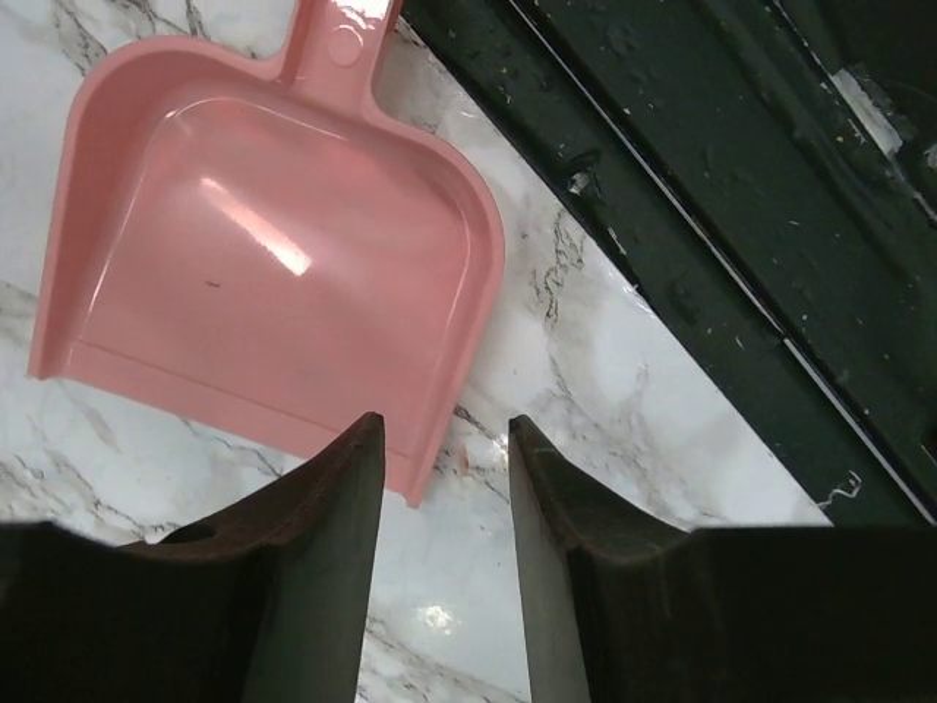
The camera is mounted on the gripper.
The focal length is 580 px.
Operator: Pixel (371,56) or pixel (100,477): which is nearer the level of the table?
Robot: pixel (100,477)
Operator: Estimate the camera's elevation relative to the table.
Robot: 0.210 metres
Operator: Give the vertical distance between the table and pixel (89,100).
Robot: 0.029 metres
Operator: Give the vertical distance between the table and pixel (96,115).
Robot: 0.023 metres
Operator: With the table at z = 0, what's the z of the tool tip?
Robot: 0.066 metres
